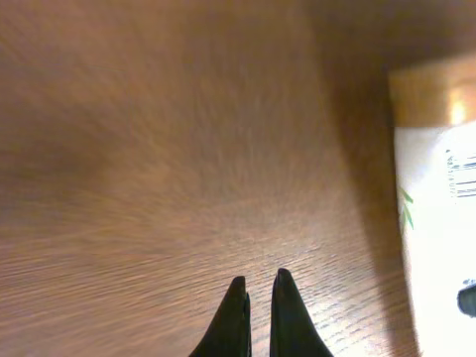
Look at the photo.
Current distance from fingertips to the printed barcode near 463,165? 125 millimeters
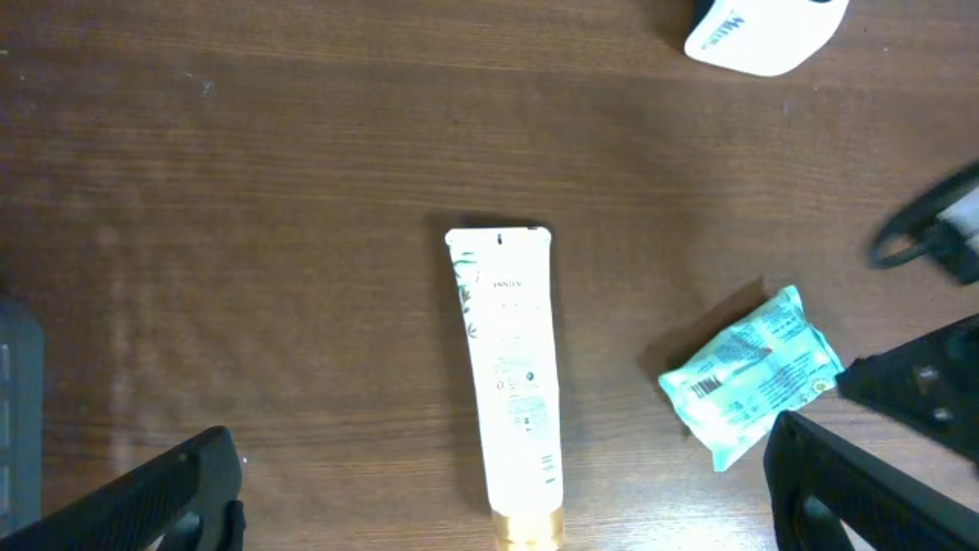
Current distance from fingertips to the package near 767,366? 328 millimeters
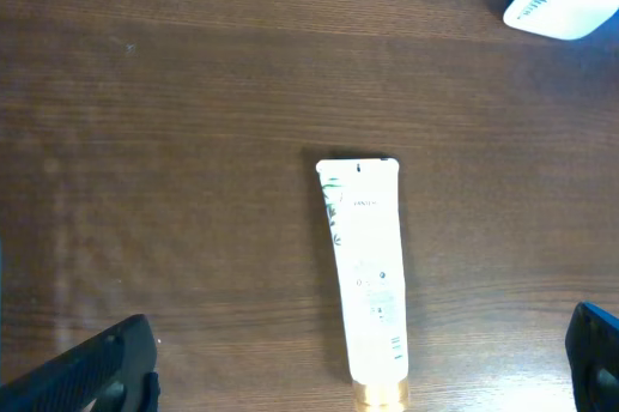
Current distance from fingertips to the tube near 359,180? 250 millimeters
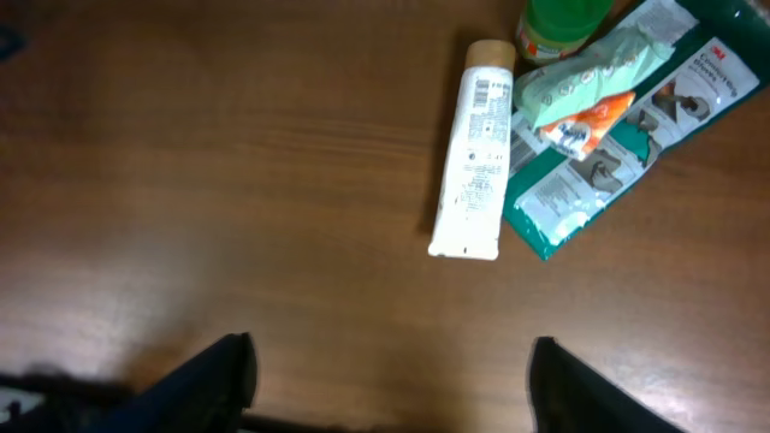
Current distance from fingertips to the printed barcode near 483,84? 334 millimeters
